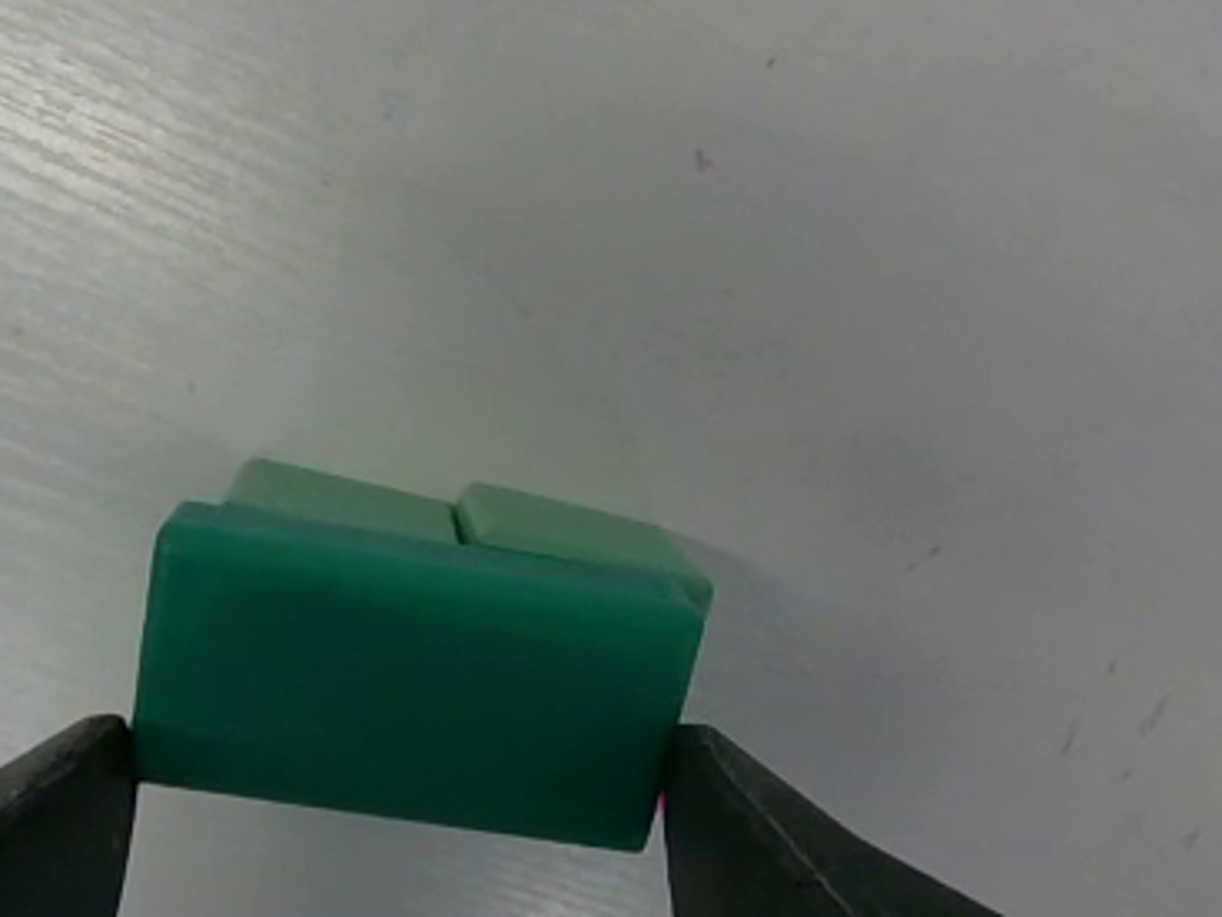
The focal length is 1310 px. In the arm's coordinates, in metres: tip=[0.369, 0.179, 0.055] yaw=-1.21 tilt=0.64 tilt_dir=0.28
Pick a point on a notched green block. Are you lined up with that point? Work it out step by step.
Notched green block: pixel (353, 669)
Where the gripper would land, going straight down: (393, 752)
Gap right in the picture ≈ -0.004 m
Gap up in the picture ≈ 0.011 m
Picture right, in the arm's axes = (cos(yaw), sin(yaw)) = (cos(-1.21), sin(-1.21)) = (0.353, -0.936)
Picture up, in the arm's axes = (-sin(yaw), cos(yaw)) = (0.936, 0.353)
Move = gap right × picture right + gap up × picture up = -0.004 × (0.353, -0.936) + 0.011 × (0.936, 0.353) = (0.009, 0.008) m
New position = tip + move = (0.369, 0.179) + (0.009, 0.008) = (0.378, 0.187) m
Length of the move = √(0.009² + 0.008²) = 0.012 m
Lined up (within 0.02 m)? 0.012 < 0.02, so yes
